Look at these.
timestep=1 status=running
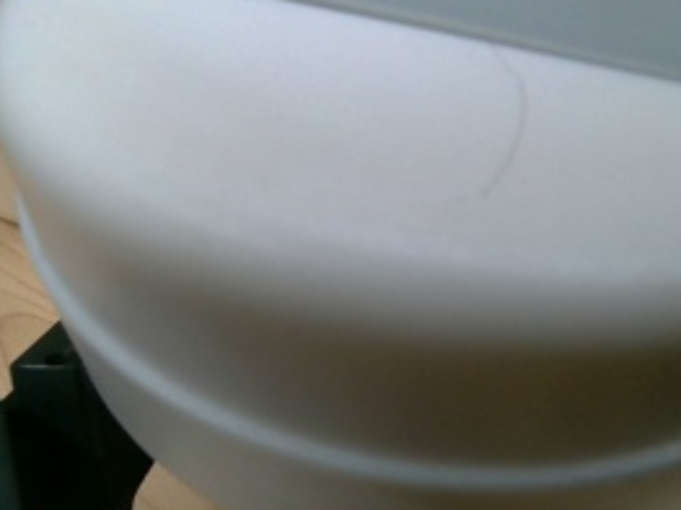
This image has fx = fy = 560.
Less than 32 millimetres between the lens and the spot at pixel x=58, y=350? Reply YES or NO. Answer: NO
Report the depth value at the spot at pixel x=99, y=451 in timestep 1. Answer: 74 millimetres
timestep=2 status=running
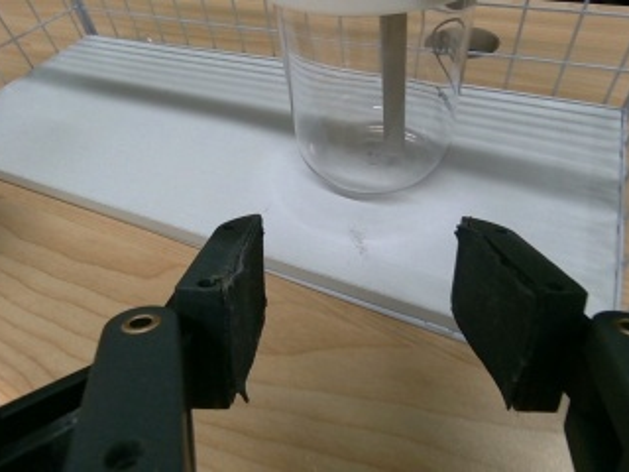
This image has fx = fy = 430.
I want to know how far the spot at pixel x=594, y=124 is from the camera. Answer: 211 millimetres
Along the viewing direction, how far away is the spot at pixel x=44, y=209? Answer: 242 millimetres
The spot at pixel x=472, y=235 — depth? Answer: 94 millimetres
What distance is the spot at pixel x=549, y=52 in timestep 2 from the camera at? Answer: 288 millimetres
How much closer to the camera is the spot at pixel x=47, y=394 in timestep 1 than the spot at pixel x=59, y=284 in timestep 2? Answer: 132 millimetres
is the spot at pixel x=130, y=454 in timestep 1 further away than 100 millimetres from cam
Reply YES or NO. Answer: NO
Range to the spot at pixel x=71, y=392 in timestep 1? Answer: 72 millimetres
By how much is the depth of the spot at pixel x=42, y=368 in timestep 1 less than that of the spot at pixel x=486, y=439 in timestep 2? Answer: 67 millimetres
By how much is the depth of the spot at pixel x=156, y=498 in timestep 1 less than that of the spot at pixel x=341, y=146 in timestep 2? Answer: 35 millimetres
